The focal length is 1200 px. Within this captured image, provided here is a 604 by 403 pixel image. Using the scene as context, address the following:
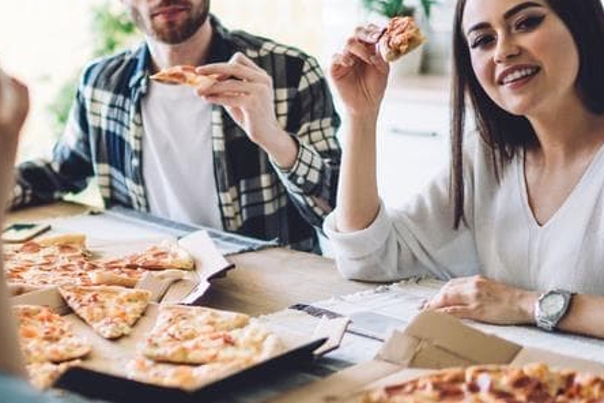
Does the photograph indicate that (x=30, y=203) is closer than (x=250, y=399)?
No

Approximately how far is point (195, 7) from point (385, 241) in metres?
0.99

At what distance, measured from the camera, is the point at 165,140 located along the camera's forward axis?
9.55 ft

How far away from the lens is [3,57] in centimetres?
689

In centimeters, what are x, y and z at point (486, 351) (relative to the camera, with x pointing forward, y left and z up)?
(158, -24, -19)

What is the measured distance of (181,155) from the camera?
9.52ft

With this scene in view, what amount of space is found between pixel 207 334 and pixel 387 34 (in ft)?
2.39

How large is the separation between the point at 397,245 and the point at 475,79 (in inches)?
13.7

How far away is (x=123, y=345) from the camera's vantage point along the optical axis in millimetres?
1676

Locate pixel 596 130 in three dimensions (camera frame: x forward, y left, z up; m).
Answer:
(2.12, -0.51, 0.12)

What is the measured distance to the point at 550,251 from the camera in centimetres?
209

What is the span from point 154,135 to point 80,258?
0.77 m

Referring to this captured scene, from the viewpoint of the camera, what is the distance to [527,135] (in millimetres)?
2217

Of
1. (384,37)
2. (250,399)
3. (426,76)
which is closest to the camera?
(250,399)

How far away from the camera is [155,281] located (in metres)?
2.00

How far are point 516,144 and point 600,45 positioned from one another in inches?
9.0

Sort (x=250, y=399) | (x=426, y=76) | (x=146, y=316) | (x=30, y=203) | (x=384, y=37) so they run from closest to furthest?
(x=250, y=399)
(x=146, y=316)
(x=384, y=37)
(x=30, y=203)
(x=426, y=76)

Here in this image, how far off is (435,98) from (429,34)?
72 centimetres

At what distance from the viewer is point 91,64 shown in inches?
120

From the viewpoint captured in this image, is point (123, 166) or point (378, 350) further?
point (123, 166)

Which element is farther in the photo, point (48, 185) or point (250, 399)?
point (48, 185)

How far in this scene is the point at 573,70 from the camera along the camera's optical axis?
6.94 ft

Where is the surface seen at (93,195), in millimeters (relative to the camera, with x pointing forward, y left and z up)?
(5496, 966, 28)
